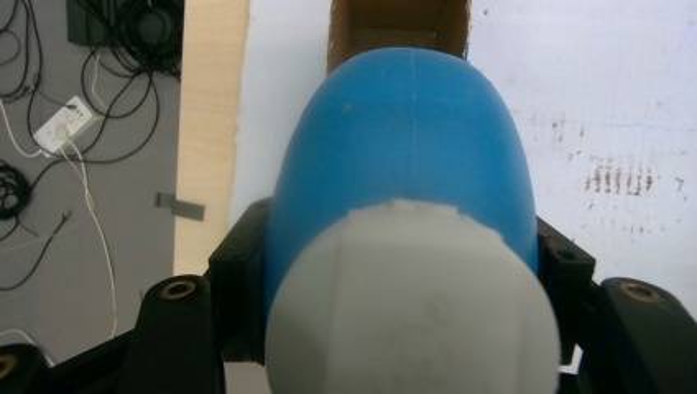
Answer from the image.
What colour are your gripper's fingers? Black.
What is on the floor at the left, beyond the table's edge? Tangled cables and a power strip.
Estimate the camera's range to the pale grey cap near (411, 302). Looks like 2.2 in.
Give me the range from the camera to the bottle near (403, 155). 2.8 in from the camera.
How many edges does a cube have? A cube has twelve edges.
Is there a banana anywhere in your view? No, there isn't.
